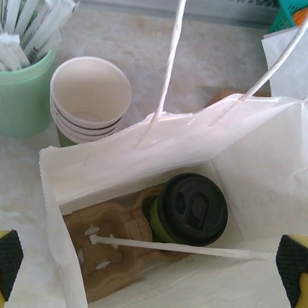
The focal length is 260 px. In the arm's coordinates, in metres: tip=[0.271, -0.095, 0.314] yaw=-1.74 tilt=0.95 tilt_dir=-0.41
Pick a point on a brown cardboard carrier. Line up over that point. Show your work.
Brown cardboard carrier: at (108, 249)
Going straight down, the gripper lands at: (77, 268)
Gap right in the picture ≈ 0.040 m
Gap up in the picture ≈ 0.026 m
Picture right, in the arm's axes = (cos(yaw), sin(yaw)) = (cos(-1.74), sin(-1.74)) = (-0.168, -0.986)
Picture up, in the arm's axes = (-sin(yaw), cos(yaw)) = (0.986, -0.168)
Move = gap right × picture right + gap up × picture up = 0.040 × (-0.168, -0.986) + 0.026 × (0.986, -0.168) = (0.019, -0.044) m
Goal = tip + move = (0.271, -0.095) + (0.019, -0.044) = (0.290, -0.139) m
Length of the move = √(0.019² + (-0.044)²) = 0.048 m
Lined up before the move (within 0.02 m)? 0.048 ≥ 0.02, so no
